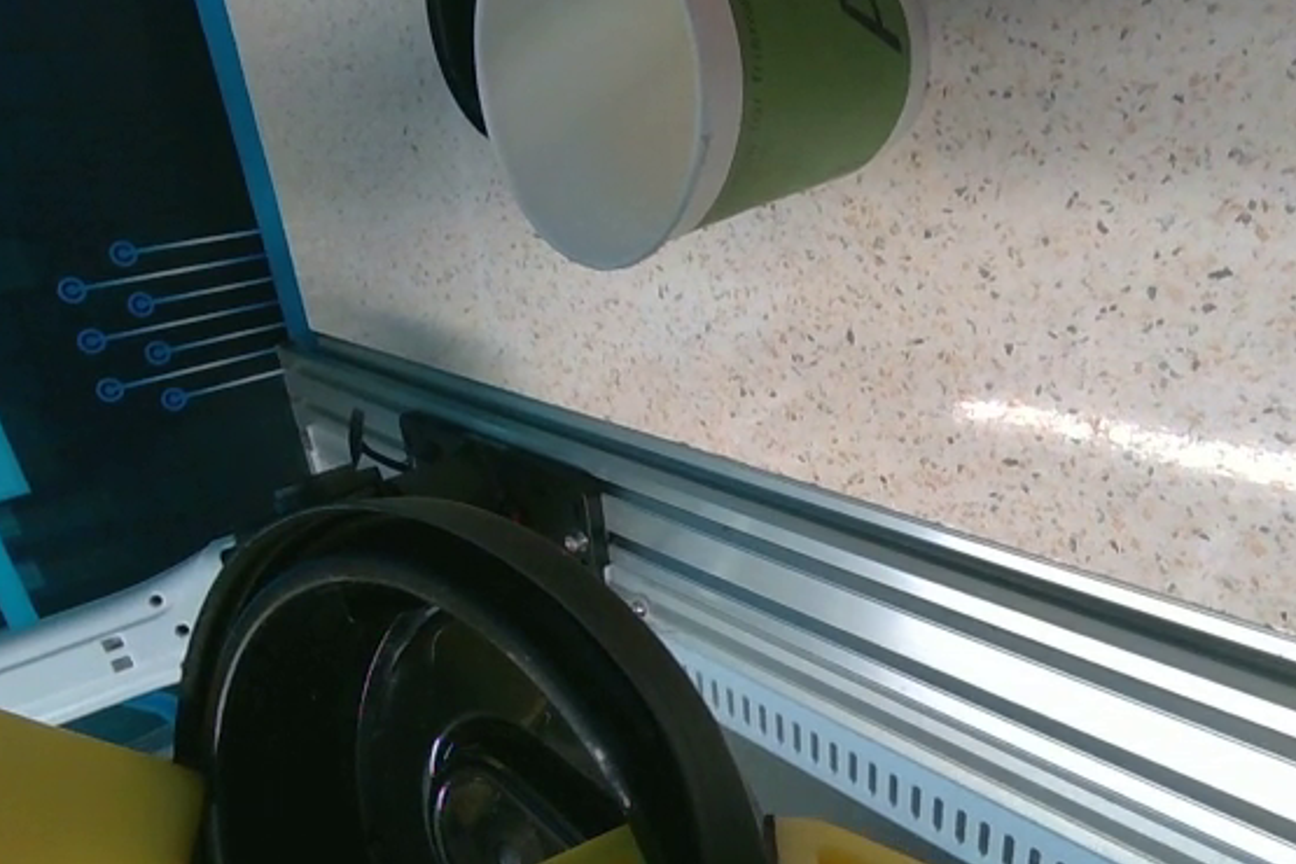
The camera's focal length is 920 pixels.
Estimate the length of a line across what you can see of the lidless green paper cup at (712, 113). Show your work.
Real size ≈ 12.7 cm
Edge pixels: (484, 113), (916, 113)
Size in the image = 916 − 484 = 432 px
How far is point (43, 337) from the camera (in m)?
0.632
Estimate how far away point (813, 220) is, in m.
0.322
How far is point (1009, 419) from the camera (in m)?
0.296
